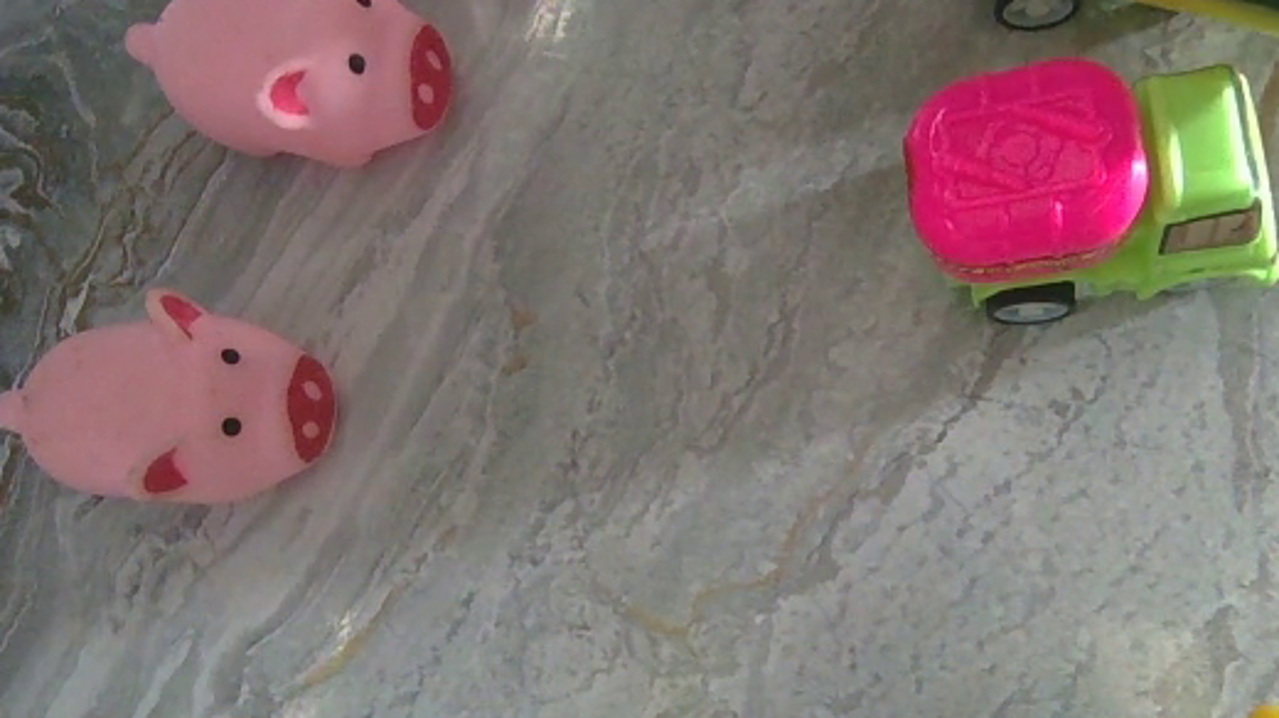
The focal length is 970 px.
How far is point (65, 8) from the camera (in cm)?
19.3
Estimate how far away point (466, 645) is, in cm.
15.9
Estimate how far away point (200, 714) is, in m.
0.166
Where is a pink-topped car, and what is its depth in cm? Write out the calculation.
Location: (1066, 185)
Opposite edges: (911, 213), (1260, 155)
Apparent size = sqrt((1260 - 911)^2 + (213 - 155)^2) = 354 px
Real size ≈ 4.4 cm
Distance = focal length * real size / apparent size = 970 * 4.4 / 354 = 12.1 cm
